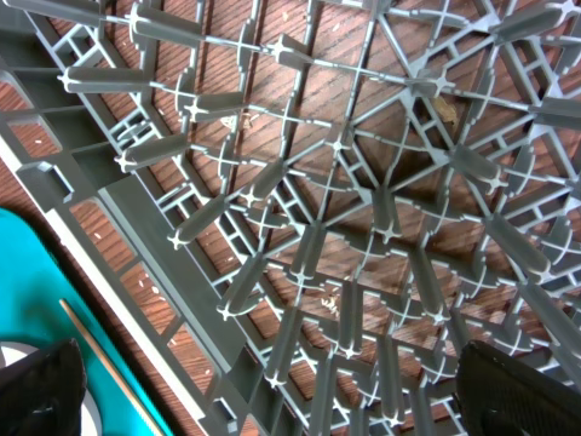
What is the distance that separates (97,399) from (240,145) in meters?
0.317

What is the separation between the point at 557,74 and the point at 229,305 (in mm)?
233

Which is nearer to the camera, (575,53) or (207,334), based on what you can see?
(575,53)

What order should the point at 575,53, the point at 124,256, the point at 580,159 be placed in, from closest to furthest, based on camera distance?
the point at 575,53
the point at 580,159
the point at 124,256

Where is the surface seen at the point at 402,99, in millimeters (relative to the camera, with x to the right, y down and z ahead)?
(71, -75, 252)

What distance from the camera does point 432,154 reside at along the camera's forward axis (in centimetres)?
25.8

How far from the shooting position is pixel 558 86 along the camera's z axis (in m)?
0.235

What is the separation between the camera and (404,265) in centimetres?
29.7

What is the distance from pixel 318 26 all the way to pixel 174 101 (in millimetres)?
110

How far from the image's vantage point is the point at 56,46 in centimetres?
27.4

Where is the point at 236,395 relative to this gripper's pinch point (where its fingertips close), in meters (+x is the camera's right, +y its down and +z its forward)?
(-0.034, 0.095, 0.189)

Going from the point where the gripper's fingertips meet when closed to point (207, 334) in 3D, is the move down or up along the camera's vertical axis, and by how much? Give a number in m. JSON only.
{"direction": "down", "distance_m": 0.051}

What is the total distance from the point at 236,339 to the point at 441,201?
0.186 m

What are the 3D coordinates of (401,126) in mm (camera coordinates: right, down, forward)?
(72, -60, 261)

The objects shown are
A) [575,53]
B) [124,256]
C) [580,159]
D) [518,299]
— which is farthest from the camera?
[124,256]

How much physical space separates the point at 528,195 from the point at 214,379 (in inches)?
9.65

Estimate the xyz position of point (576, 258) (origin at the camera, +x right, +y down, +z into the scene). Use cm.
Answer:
(18.7, 2.6, 26.5)

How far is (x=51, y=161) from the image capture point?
23.4 cm

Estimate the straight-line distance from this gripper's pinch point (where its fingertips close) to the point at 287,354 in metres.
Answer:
0.176

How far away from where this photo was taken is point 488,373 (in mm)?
85

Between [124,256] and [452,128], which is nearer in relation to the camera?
[452,128]

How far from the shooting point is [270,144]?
0.925 ft

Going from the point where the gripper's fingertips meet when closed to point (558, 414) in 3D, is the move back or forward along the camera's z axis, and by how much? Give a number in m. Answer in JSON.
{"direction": "back", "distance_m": 0.029}

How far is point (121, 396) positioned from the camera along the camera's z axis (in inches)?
15.52

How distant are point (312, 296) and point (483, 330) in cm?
12.7

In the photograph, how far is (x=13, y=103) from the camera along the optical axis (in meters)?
0.316

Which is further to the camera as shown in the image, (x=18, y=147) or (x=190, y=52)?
(x=190, y=52)
